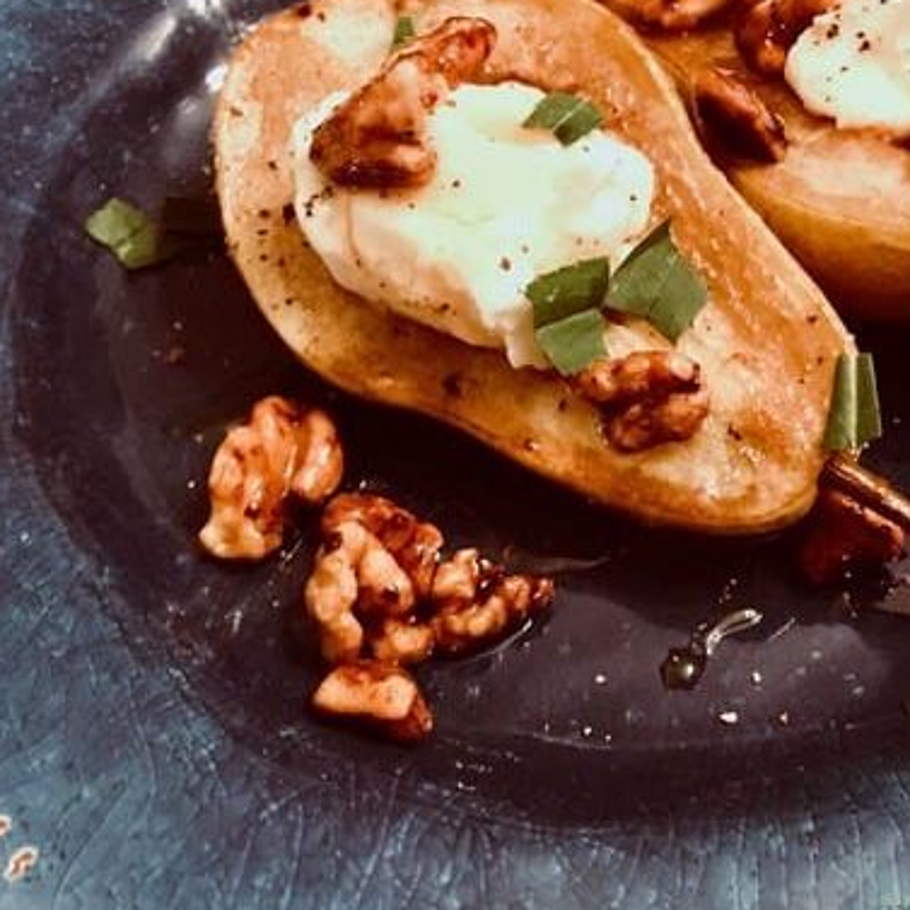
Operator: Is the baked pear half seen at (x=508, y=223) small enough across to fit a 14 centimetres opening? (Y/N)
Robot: Y
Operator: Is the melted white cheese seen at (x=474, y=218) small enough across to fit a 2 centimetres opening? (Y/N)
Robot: N
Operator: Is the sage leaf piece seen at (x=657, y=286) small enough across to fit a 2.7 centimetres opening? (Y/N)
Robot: Y
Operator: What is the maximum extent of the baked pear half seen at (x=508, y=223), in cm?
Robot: 9.8 centimetres
